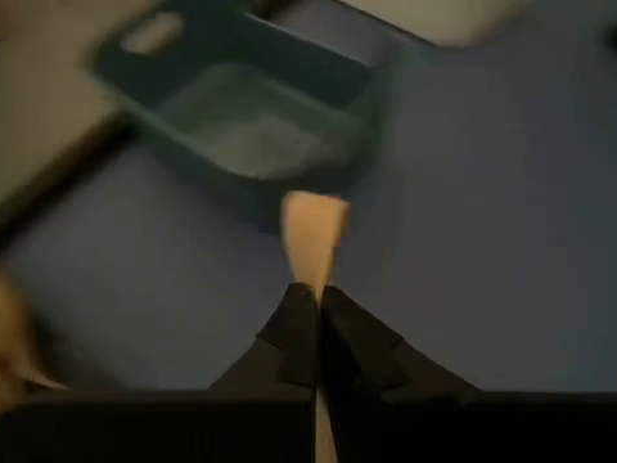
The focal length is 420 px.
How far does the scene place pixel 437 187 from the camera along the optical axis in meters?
0.297

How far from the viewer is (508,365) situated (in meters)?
0.230

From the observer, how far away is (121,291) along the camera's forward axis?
0.273 metres

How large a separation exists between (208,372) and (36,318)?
129mm

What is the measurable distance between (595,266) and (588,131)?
0.112 metres

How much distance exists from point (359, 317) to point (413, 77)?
31.9 centimetres

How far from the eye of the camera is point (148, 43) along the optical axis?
1.047 feet

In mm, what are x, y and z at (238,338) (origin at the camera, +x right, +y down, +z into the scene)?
(-43, 65, 250)

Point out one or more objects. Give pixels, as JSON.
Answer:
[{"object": "tan rubber band", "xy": [312, 237]}]

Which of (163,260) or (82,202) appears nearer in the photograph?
(163,260)

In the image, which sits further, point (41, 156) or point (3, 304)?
point (41, 156)

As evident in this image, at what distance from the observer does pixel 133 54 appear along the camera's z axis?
0.312 metres

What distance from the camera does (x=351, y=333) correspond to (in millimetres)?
78

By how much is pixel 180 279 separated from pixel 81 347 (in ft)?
0.244

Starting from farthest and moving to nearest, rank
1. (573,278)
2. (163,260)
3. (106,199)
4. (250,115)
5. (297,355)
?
(250,115), (106,199), (163,260), (573,278), (297,355)

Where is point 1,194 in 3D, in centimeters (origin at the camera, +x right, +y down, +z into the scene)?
(-24.0, -2.9, 30.9)

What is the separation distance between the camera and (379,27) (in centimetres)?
40.0

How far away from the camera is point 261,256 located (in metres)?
0.279
